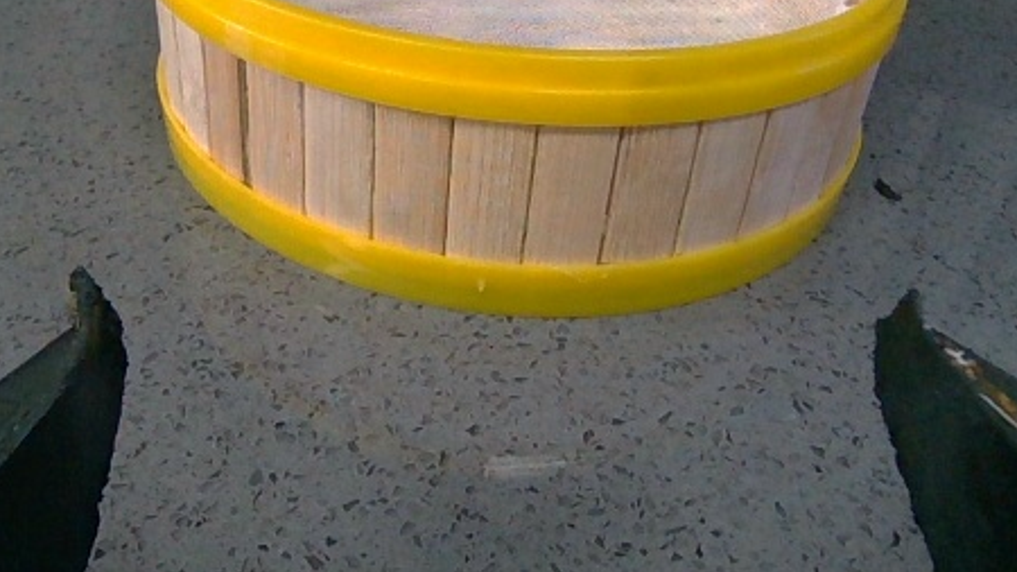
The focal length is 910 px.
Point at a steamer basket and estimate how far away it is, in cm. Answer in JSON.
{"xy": [459, 175], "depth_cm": 19.4}
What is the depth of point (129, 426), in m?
0.18
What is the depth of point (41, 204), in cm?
23.9
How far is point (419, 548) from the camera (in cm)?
15.8
